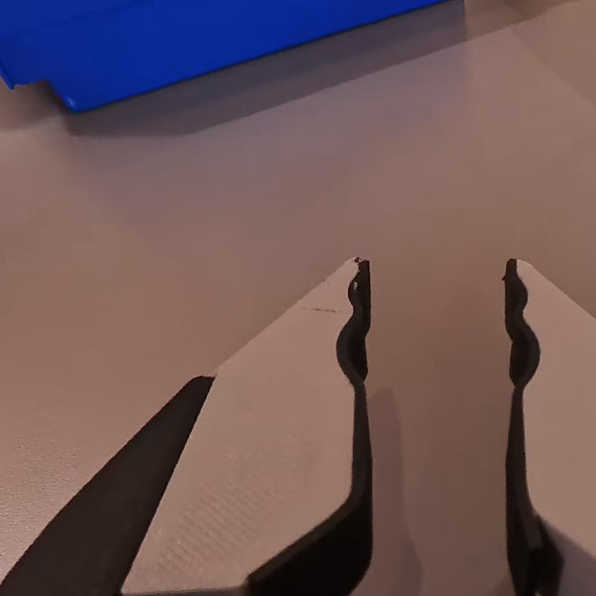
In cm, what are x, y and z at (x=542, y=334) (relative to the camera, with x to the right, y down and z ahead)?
(4.6, 0.7, 9.6)

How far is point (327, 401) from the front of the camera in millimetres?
90

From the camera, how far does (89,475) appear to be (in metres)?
0.231

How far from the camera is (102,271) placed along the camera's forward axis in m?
0.290

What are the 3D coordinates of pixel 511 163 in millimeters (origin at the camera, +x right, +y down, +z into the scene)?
(117, -72, 287)

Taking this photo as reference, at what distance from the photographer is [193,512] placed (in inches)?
2.97

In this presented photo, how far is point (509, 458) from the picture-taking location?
0.074 m

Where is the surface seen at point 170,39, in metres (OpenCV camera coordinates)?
(-0.062, -0.141, 0.344)

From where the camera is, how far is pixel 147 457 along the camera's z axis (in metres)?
0.086

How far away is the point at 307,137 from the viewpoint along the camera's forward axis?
325 mm

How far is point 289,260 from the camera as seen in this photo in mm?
275

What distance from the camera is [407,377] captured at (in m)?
0.227
